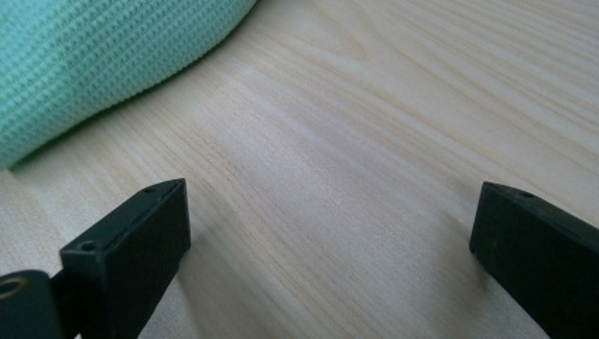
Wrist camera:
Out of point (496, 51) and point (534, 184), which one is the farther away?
Point (496, 51) is further.
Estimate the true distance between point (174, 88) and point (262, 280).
Roughly 0.087 m in a straight line.
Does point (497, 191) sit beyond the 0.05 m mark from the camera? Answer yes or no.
yes
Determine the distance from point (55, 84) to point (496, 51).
I'd say 0.177 m.
